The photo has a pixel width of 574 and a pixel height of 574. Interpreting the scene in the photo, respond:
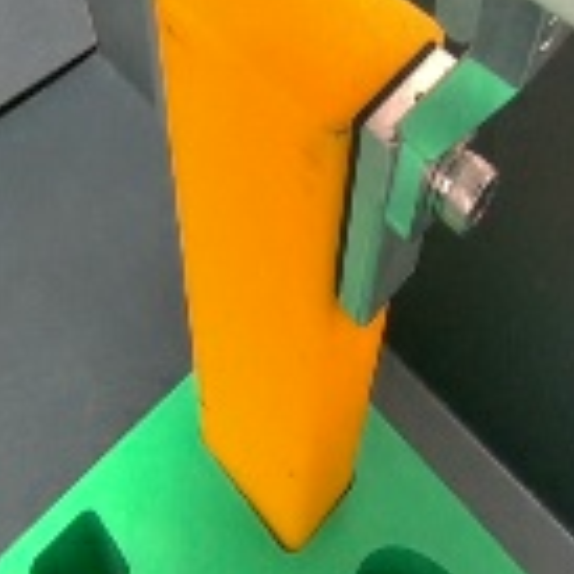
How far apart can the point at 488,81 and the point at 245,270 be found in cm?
6.4

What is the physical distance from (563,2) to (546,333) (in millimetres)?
213

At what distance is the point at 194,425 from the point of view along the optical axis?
25.1 centimetres

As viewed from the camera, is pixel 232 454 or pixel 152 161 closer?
pixel 232 454

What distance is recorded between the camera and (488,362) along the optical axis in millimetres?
290

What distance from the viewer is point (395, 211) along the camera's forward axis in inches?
4.64

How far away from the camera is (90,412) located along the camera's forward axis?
305mm

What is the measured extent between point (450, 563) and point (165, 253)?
0.20 meters

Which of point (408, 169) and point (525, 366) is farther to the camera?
point (525, 366)

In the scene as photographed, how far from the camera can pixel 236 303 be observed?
166 millimetres

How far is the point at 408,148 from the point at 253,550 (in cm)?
14.9

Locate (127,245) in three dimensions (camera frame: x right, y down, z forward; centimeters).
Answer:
(-8.8, -1.7, 35.7)

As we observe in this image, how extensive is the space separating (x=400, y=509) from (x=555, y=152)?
11.4 centimetres

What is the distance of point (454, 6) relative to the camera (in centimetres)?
11.1

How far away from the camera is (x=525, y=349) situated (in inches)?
10.89

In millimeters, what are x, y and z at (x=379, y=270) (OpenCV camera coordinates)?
(18, -2, 130)

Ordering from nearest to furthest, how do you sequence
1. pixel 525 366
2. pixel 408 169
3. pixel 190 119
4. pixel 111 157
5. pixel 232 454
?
pixel 408 169 < pixel 190 119 < pixel 232 454 < pixel 525 366 < pixel 111 157

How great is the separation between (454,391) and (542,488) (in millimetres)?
48

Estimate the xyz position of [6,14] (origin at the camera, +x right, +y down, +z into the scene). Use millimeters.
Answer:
(-179, -130, 407)

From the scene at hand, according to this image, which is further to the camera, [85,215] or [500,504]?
[85,215]

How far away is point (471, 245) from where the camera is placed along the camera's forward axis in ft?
0.93

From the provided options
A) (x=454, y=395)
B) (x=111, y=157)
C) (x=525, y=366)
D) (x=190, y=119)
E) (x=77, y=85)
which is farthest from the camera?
(x=77, y=85)

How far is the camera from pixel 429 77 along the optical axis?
11.8 centimetres
